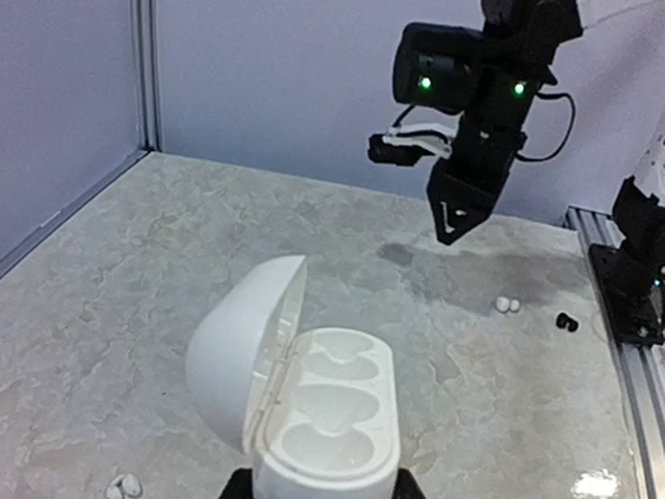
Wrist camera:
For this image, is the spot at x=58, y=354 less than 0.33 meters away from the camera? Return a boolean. false
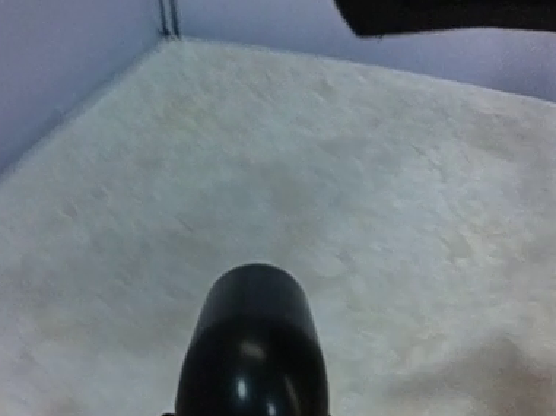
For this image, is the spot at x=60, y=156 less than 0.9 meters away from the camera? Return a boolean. true
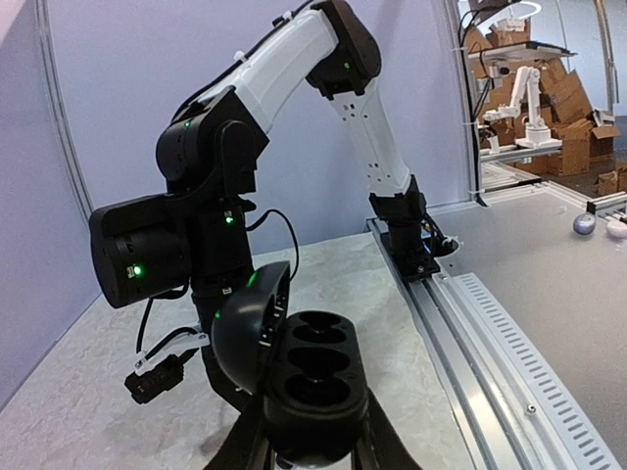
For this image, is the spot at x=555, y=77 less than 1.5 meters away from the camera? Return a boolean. false
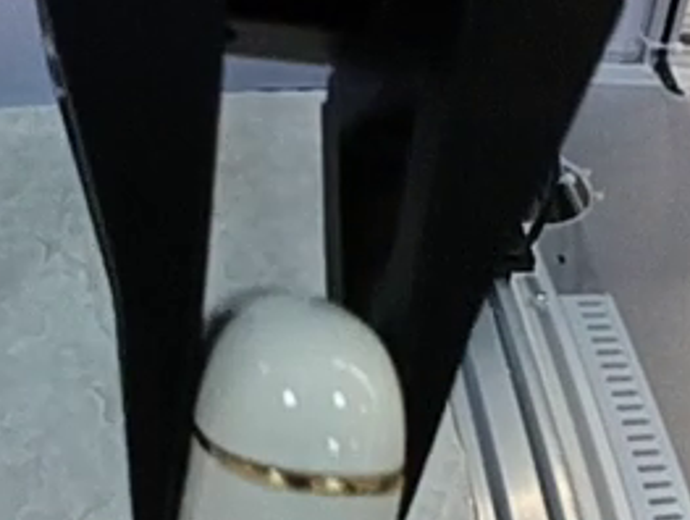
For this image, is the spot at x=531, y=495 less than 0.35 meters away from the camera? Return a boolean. false
